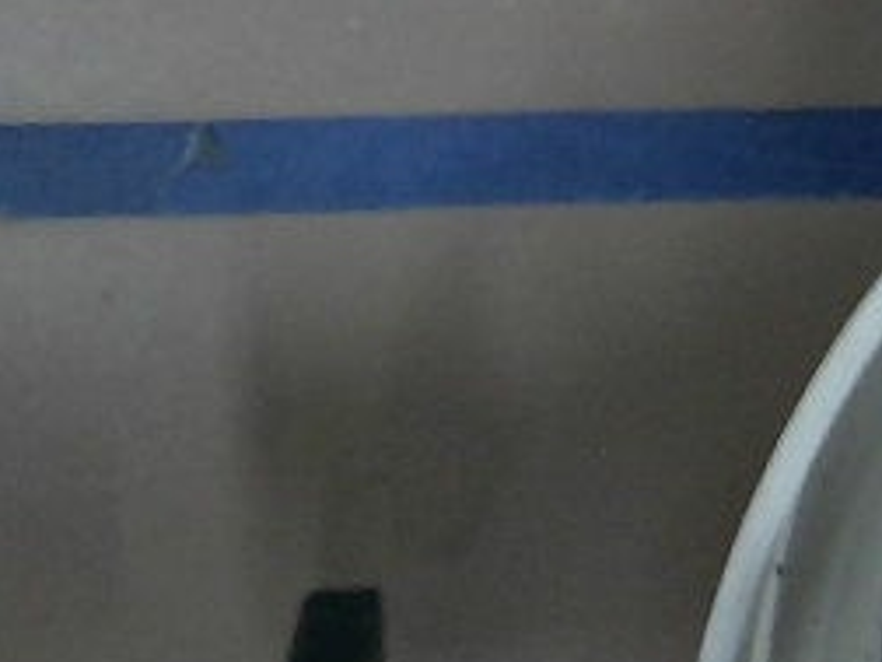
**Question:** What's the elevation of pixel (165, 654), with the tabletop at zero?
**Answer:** 0 cm

